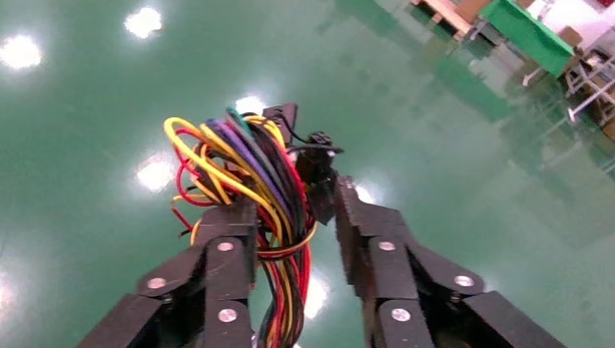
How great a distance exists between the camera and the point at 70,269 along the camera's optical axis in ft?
3.69

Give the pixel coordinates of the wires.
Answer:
(261, 193)

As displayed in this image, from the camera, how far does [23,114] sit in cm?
133.5

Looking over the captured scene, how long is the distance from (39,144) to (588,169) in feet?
15.23

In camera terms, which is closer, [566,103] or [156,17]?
[156,17]

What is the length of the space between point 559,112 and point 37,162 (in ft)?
17.59

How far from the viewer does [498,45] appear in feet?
18.10

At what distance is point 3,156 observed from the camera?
1.21m

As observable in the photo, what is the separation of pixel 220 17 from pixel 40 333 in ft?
6.29

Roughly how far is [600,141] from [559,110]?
63.3 cm

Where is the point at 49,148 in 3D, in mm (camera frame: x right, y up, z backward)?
(-819, 80, -1316)

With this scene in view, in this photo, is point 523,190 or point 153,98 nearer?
point 153,98

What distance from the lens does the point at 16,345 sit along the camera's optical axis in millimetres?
946

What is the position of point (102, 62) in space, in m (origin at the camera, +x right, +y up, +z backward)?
(-0.818, 0.444, -1.683)

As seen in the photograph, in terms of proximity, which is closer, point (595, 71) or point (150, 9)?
point (150, 9)

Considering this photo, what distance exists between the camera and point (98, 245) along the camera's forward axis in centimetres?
121.3

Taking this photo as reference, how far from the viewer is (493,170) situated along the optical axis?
124.00 inches

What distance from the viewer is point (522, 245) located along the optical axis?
8.807 ft
